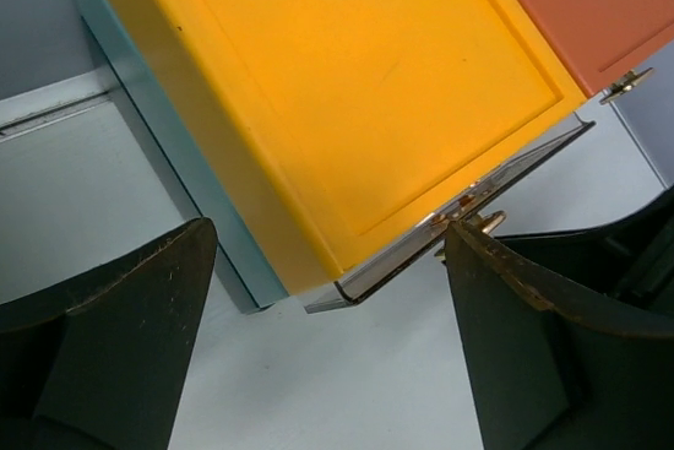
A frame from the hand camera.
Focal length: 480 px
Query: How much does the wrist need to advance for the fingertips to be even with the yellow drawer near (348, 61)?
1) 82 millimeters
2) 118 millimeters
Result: 1
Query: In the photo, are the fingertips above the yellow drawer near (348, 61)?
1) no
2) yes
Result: 1
